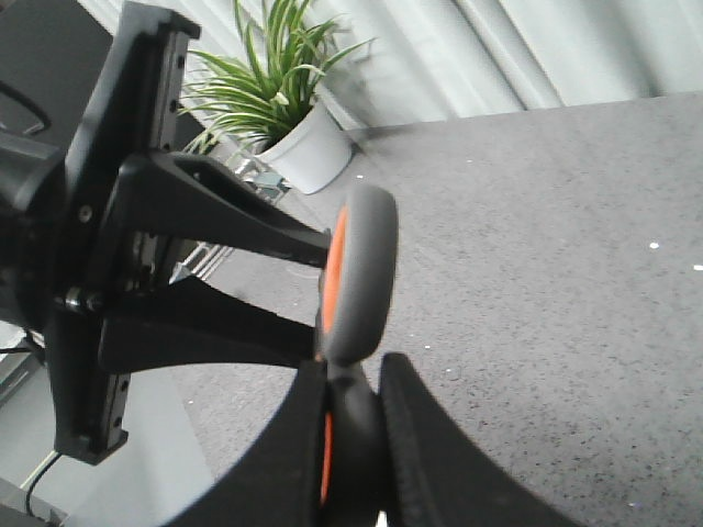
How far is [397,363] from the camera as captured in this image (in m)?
0.108

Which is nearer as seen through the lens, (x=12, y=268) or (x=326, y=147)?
(x=12, y=268)

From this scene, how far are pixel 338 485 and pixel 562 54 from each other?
654 mm

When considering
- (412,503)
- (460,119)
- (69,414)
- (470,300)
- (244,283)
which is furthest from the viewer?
(244,283)

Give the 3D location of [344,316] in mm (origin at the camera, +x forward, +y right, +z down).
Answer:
(100, -2, 12)

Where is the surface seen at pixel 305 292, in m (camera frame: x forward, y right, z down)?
(0.815, -0.076, 0.062)

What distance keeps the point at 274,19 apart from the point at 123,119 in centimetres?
83.5

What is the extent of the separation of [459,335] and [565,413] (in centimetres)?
14.5

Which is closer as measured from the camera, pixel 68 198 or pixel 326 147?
pixel 68 198

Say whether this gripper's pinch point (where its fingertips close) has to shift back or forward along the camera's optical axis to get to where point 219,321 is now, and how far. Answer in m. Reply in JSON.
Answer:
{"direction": "forward", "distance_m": 0.064}

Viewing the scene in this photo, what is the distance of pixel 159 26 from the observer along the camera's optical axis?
0.176m

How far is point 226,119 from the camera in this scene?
103.4cm

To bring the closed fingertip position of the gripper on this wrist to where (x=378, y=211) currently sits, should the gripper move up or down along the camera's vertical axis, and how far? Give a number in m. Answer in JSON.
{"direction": "up", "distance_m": 0.040}

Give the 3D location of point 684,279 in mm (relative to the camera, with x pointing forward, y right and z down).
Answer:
(411, 249, 21)

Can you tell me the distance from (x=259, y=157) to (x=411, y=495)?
1.024m

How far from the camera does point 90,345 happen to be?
7.56 inches

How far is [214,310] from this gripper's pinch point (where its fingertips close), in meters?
0.083

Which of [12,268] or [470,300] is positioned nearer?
[12,268]

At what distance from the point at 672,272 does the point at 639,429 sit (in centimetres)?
13.6

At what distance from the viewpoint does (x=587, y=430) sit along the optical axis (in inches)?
14.80

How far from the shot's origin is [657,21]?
1.803ft

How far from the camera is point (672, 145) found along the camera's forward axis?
52.2 centimetres

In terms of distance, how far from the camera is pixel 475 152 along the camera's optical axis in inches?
30.74

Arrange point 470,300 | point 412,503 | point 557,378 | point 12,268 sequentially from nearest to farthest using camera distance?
point 412,503
point 12,268
point 557,378
point 470,300

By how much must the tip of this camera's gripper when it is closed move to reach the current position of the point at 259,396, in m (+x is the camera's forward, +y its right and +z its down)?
(0.568, -0.123, 0.153)

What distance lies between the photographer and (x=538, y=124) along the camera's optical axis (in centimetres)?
71.6

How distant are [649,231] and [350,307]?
1.471 ft
